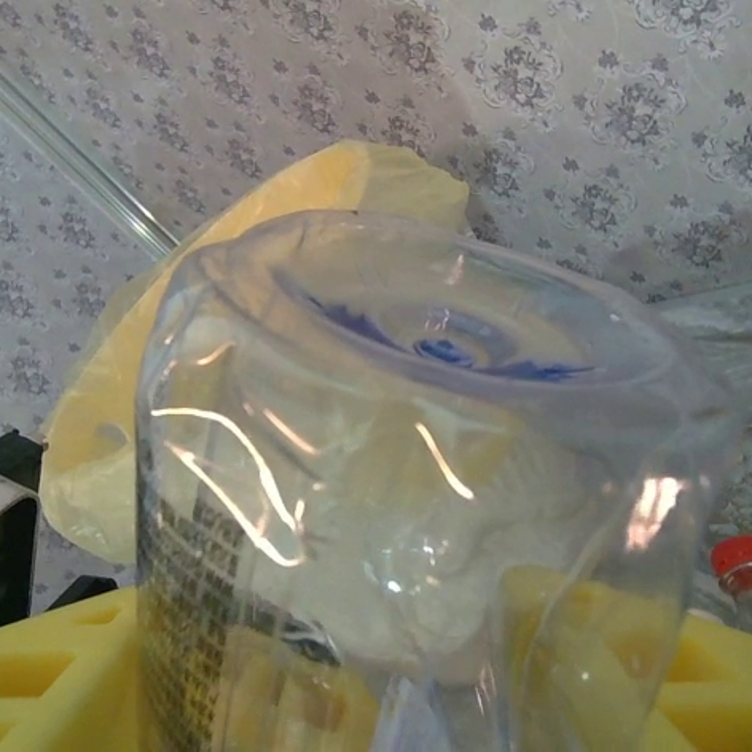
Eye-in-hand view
Question: Teleop check — nudging the hand 9 centimetres forward, would it still be short of the bottle at (749, 569)? Reply YES or NO.
Answer: YES.

Question: How much lateral travel brings the tool tip in line with the bottle at (749, 569) in centimetres? Just the number. Count left as positive.
Answer: -21.9

